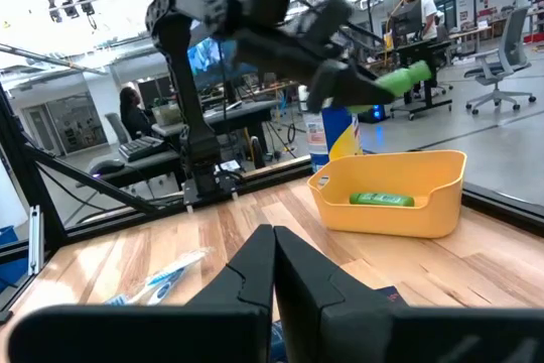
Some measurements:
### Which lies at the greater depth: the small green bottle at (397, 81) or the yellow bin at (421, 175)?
the yellow bin

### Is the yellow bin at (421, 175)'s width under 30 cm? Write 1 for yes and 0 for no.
1

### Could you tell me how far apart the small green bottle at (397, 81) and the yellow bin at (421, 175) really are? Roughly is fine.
18 cm

